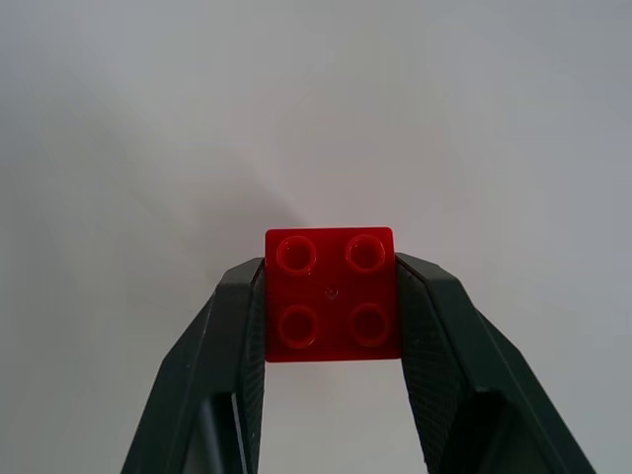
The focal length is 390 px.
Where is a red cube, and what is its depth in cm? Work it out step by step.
Location: (330, 276)
Endpoints: (330, 228), (333, 359)
Apparent size = √((333 − 330)² + (359 − 228)²) = 131 px
Real size ≈ 2.9 cm
Depth = focal length × real size ÷ apparent size = 390 × 2.9 ÷ 131 = 8.6 cm
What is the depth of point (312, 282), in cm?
8.8
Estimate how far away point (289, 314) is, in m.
0.09
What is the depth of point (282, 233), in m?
0.09
